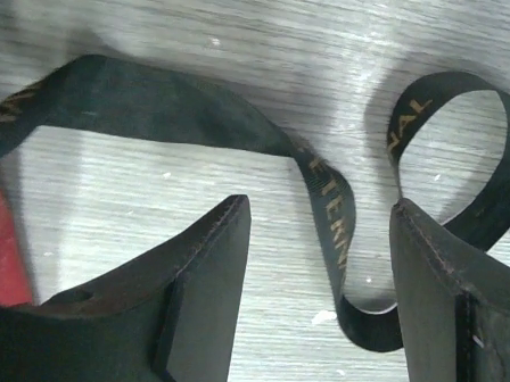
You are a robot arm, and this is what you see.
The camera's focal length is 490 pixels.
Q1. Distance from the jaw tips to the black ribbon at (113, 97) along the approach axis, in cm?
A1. That'd be 3.6 cm.

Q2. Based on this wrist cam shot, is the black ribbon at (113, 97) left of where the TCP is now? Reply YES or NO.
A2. YES.

